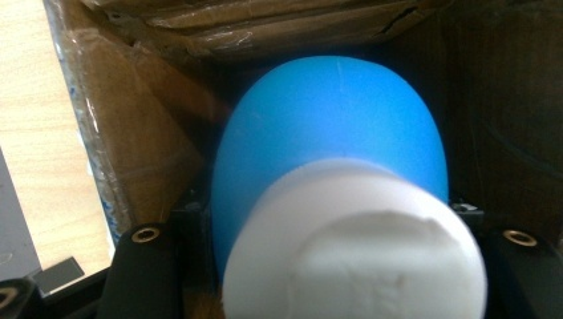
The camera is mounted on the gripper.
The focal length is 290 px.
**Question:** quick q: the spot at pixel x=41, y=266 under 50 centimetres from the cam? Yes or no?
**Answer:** yes

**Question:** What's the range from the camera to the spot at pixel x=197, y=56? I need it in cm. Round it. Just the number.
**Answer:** 11

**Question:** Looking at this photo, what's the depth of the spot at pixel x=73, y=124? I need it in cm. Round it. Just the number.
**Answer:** 24

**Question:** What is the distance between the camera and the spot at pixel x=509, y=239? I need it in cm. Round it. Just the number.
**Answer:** 7

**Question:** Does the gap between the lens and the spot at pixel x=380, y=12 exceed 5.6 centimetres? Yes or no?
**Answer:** yes

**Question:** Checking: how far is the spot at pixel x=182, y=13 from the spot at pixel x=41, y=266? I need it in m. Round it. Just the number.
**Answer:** 0.31

